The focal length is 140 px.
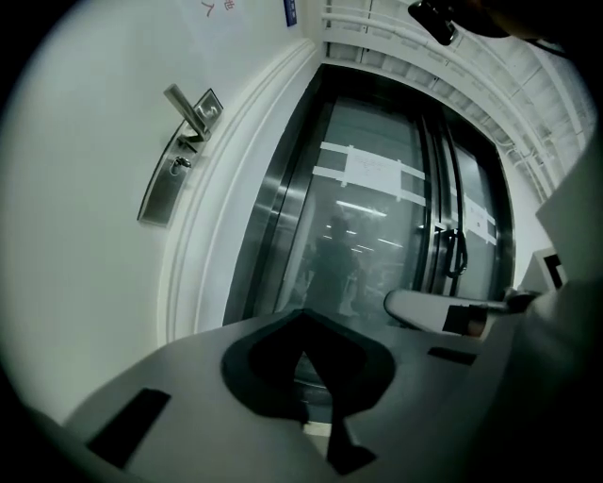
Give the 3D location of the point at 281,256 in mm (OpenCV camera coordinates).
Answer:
(-93, 75, 648)

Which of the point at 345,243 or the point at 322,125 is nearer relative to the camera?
the point at 345,243

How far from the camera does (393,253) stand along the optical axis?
61.8cm

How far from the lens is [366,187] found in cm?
67.0

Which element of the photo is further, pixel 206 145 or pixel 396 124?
pixel 396 124

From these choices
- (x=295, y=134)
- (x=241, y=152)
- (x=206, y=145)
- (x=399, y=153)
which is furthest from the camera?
(x=399, y=153)

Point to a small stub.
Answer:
(176,163)

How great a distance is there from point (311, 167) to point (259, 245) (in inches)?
18.95

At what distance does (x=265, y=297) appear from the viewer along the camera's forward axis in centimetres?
62.6

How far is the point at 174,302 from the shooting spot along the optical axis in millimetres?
266

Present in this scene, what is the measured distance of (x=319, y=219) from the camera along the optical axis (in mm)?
665

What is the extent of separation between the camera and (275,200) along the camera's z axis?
579 millimetres

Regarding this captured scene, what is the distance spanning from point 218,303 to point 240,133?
582mm

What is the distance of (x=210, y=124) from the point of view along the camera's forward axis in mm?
254

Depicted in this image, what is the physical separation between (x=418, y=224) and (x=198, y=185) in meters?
0.923

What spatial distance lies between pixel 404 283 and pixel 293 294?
0.547 meters

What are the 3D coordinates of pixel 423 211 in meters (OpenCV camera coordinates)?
(0.665, -0.153, 0.626)

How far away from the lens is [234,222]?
46.7 centimetres
